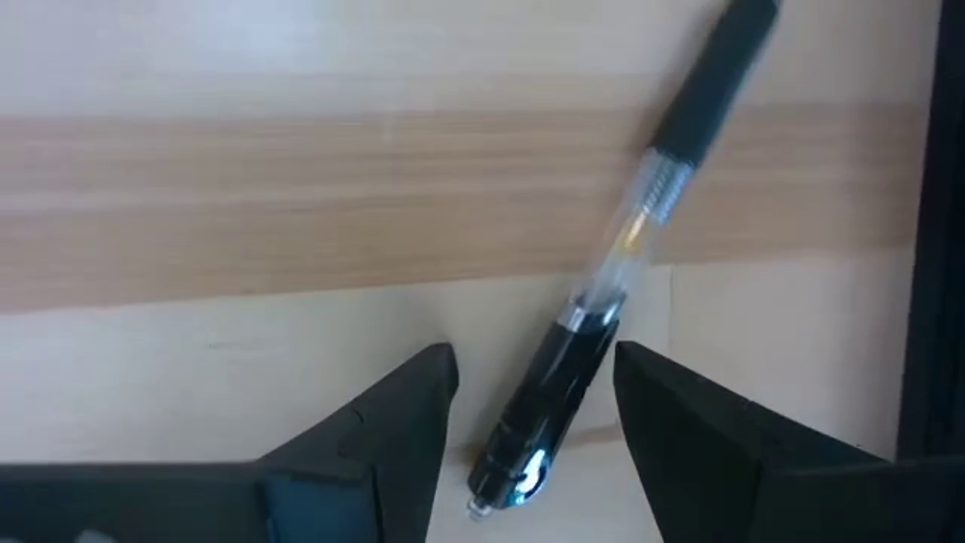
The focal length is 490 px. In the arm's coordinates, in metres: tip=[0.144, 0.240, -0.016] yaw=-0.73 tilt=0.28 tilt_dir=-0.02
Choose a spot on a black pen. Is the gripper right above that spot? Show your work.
Black pen: at (510, 469)
Where the gripper would land: (531, 358)
Offset right in the image ≈ -0.006 m
Offset up in the image ≈ -0.022 m
Image right, in the arm's axes = (cos(yaw), sin(yaw)) = (cos(-0.73), sin(-0.73)) = (0.745, -0.667)
Image up, in the arm's axes = (-sin(yaw), cos(yaw)) = (0.667, 0.745)
Move = offset right × image right + offset up × image up = -0.006 × (0.745, -0.667) + (-0.022) × (0.667, 0.745) = (-0.019, -0.012) m
Target = tip + move = (0.144, 0.240) + (-0.019, -0.012) = (0.125, 0.228) m
Length of the move = √((-0.019)² + (-0.012)²) = 0.022 m
Lined up (within 0.02 m)? 0.022 ≥ 0.02, so no
